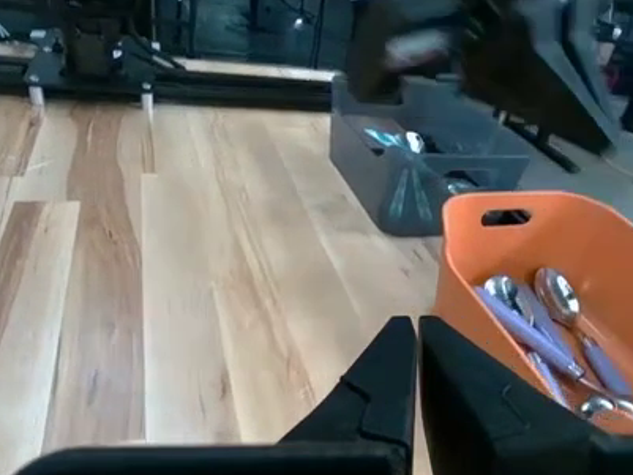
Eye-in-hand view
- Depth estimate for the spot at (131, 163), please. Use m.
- 0.484 meters
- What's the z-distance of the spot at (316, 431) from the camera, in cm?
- 5.9 centimeters
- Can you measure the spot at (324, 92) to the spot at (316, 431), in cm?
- 67.1 centimeters
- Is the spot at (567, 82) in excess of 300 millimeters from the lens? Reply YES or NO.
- NO
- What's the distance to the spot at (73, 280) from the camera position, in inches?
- 13.5 inches
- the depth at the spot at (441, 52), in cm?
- 22.8 centimeters
